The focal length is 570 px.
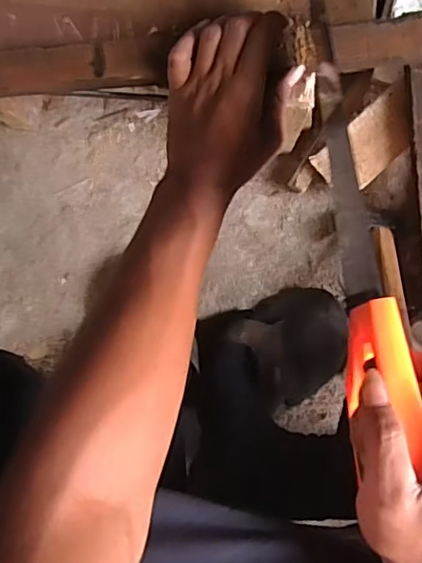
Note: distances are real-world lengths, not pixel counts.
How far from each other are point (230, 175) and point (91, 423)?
0.213m

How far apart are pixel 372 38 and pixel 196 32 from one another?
0.433 feet

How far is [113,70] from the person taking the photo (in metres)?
0.423

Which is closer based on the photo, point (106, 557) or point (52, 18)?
point (106, 557)

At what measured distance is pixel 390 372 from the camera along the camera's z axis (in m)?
0.317

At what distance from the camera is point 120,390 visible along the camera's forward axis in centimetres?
28.8

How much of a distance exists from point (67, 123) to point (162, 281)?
1.268 ft

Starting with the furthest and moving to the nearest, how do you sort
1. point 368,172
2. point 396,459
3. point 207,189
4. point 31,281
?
point 31,281, point 368,172, point 207,189, point 396,459

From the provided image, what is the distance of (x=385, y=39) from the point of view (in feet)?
1.330

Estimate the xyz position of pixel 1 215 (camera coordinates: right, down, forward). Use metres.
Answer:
(-0.243, -0.079, 0.666)

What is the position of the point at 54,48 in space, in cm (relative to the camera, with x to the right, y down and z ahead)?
(-11.9, -17.7, 42.3)

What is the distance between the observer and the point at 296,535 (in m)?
0.357

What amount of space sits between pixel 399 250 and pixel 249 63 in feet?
1.041

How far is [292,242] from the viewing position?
656mm

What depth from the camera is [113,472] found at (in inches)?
10.61

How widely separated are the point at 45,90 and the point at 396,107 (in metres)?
0.366

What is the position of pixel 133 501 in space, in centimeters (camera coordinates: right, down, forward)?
(-3.5, 10.0, 27.4)

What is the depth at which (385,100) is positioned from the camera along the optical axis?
0.590 meters

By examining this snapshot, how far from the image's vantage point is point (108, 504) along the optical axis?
0.856ft

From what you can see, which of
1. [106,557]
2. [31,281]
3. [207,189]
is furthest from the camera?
[31,281]

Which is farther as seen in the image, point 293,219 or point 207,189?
point 293,219

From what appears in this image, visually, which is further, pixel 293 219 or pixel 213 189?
pixel 293 219

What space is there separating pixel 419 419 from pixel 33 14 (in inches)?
16.02
